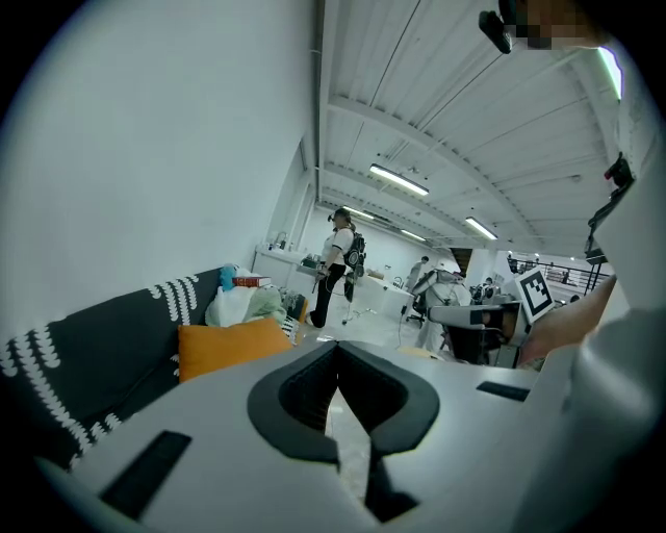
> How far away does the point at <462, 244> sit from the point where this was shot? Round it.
420 cm
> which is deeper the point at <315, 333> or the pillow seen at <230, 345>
The point at <315, 333>
